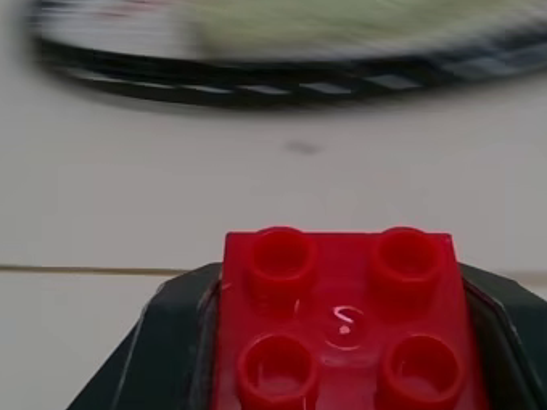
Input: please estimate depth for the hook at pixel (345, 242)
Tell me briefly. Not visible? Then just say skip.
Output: skip
Input: I want to know how far pixel (417, 340) is from the camera. Tell me briefly.
Output: About 70 millimetres.
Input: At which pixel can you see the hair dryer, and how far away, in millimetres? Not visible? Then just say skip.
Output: skip
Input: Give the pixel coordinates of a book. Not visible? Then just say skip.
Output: skip
Input: Need depth of pixel (407, 282) from the camera. Tell me briefly.
Output: The camera is 75 millimetres from pixel (407, 282).
